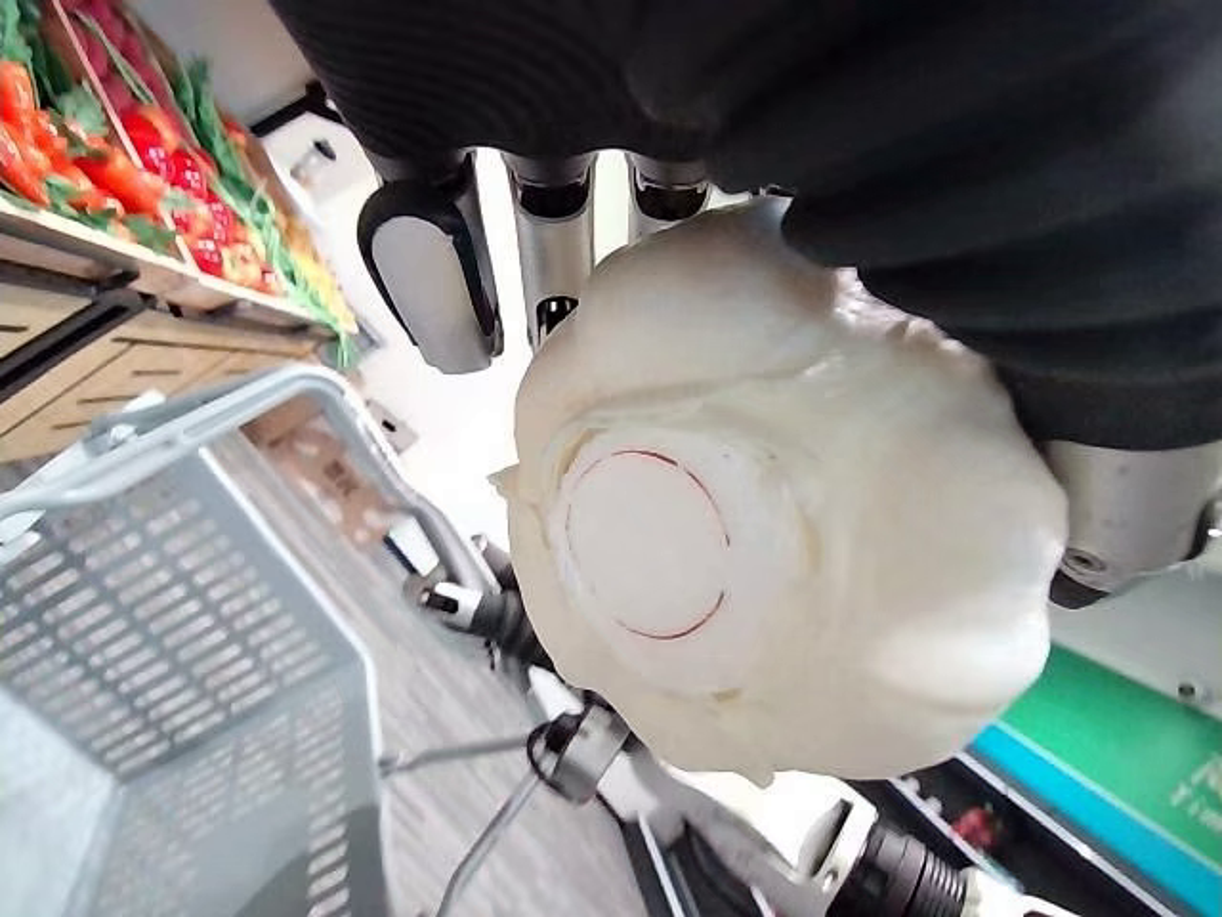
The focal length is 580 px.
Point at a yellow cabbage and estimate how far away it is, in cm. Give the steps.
Position in the image: (762, 554)
Edges: (538, 352), (1015, 701)
Span in pixels = √((1015 - 538)² + (701 - 352)²) = 591 px
True span ≈ 9.0 cm
Distance = focal length × true span / span in pixels = 580 × 9.0 / 591 = 8.8 cm
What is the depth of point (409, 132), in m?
0.080
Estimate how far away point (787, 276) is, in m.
0.081
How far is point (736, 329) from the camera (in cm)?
8.2
